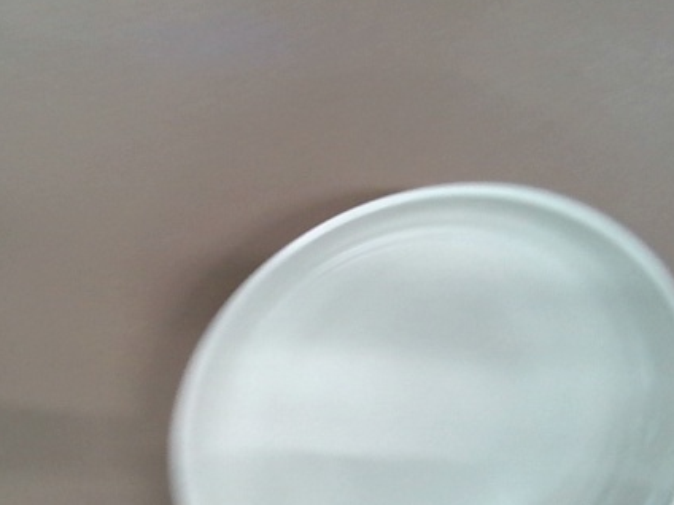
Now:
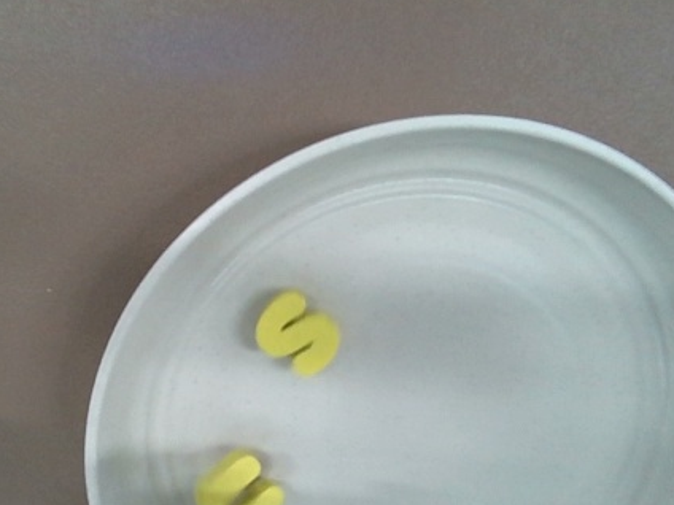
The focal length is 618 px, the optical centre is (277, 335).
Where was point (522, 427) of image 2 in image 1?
[517, 406]
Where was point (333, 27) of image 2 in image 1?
[360, 116]
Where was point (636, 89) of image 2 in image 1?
[593, 146]
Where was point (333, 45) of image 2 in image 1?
[360, 128]
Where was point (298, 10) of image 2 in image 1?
[334, 105]
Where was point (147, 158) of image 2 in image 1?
[226, 215]
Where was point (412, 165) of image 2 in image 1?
[422, 215]
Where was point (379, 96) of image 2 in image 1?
[396, 162]
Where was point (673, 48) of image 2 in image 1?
[620, 115]
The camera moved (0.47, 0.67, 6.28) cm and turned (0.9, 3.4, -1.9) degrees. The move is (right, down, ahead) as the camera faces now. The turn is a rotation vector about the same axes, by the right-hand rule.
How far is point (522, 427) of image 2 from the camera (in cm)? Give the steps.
Same point in image 1: (517, 406)
Lens distortion: small
Without the rotation = (517, 406) rotated by (-0.9, -3.4, 1.9) degrees = (474, 421)
Parallax in x = 474 - 522 = -48 px
Pixels from centre = 474 - 277 = 197 px
Depth = (focal length * move right - pixels from centre * move ahead) / parallax = (618 * 0.47 - 197 * 6.28) / (-48) = (290.46 - 1237.16) / (-48) = -946.7 / (-48) = 19.7 cm
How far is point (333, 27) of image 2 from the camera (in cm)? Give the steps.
Same point in image 1: (360, 116)
Lens distortion: small
Without the rotation = (360, 116) rotated by (-0.9, -3.4, 1.9) degrees = (330, 130)
Parallax in y = 130 - 27 = 103 px
Pixels from centre = 130 - 335 = -205 px
Depth = (focal length * move down - pixels from centre * move ahead) / parallax = (618 * 0.67 - (-205) * 6.28) / 103 = (414.06 - (-1287.4)) / 103 = 1701.46 / 103 = 16.5 cm
